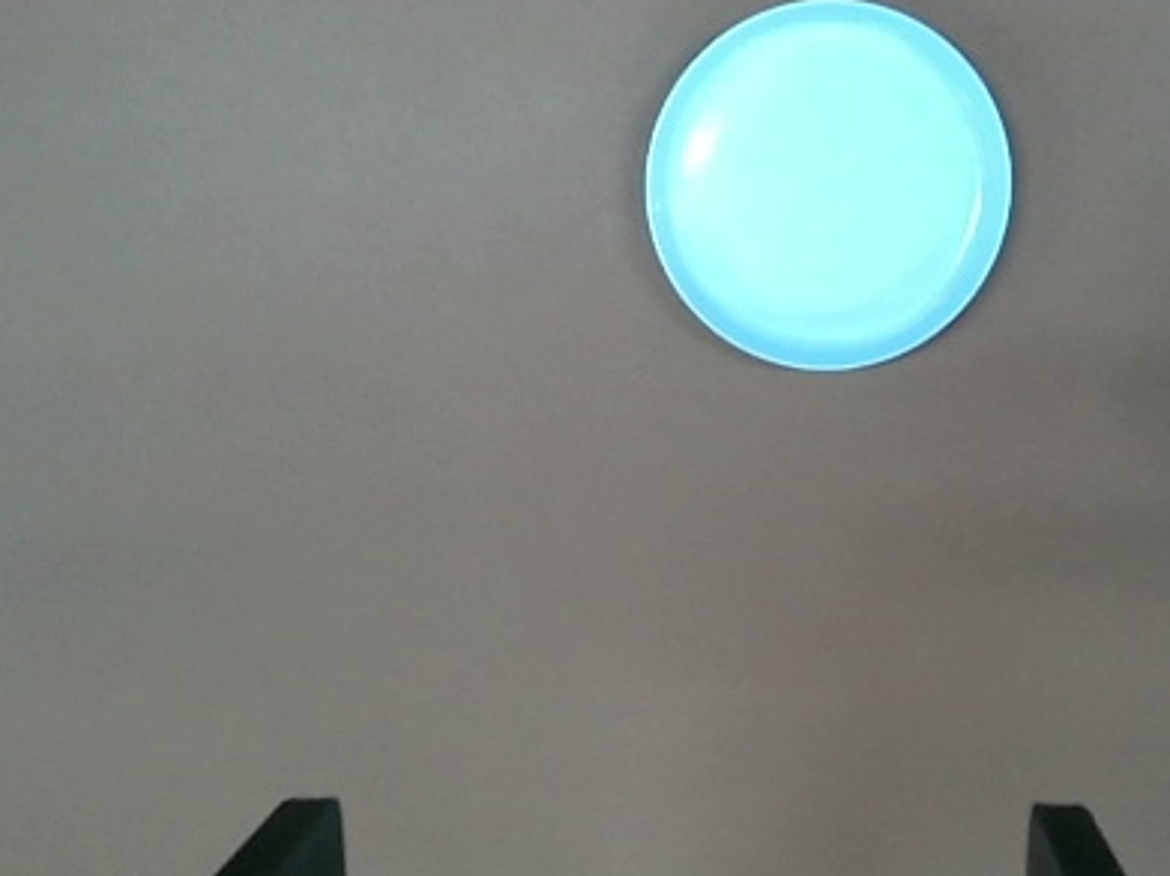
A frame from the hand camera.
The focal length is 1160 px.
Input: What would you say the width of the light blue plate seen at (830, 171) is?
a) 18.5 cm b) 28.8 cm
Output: a
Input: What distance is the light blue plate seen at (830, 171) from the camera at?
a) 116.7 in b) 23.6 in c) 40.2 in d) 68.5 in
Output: b
